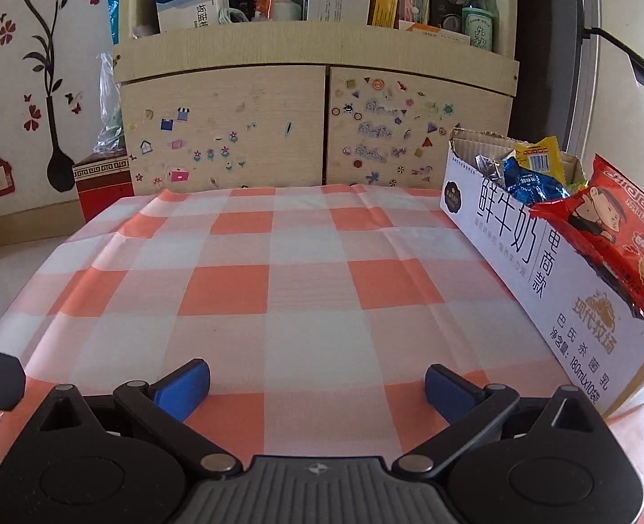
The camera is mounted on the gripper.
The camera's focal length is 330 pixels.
Measured from the camera, the snack box at x=547, y=268 is 6.6 inches away.
From the lens, point x=254, y=368 is about 6.0 inches away.
In this image, the depth of point x=398, y=62 is roughly 13.8 inches.
Looking at point x=590, y=293 and point x=317, y=136, the one further back is point x=317, y=136.
The camera sees point x=366, y=262 at a depth of 9.5 inches.
Straight-line distance, point x=590, y=293 to the snack box at x=547, y=268: 1.6 inches.
